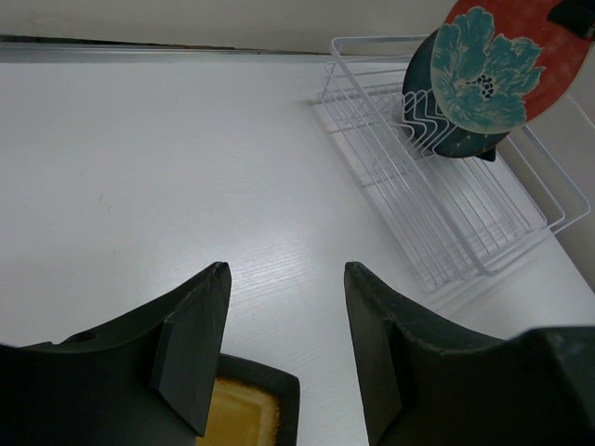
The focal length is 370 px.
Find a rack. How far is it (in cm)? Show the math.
Position in the image: (476, 194)
Opposite edges: (366, 37), (516, 260)
Span in the image = sqrt((516 - 366)^2 + (260 - 37)^2) = 269 px
True span: about 49.0 cm
Depth = focal length * true span / span in the image = 370 * 49.0 / 269 = 67.4 cm
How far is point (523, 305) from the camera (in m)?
0.592
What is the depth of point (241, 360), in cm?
37.3
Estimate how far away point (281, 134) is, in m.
0.568
